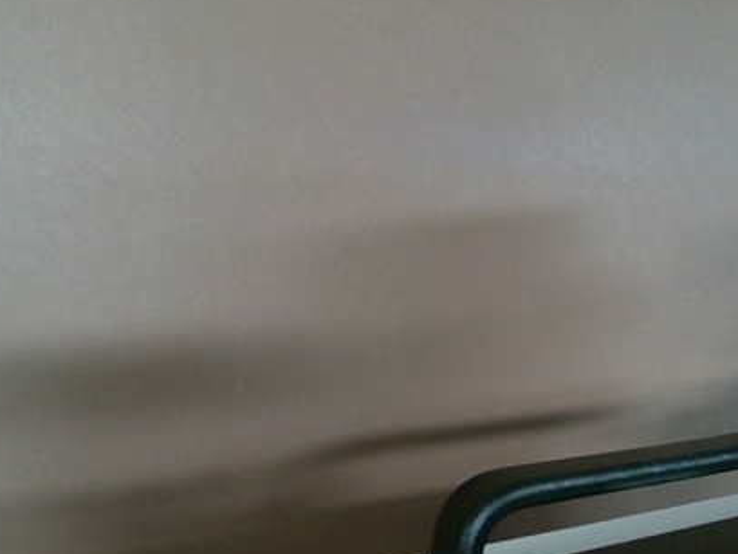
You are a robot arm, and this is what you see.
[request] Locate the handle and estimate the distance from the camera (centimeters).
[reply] (637, 482), 18.3 cm
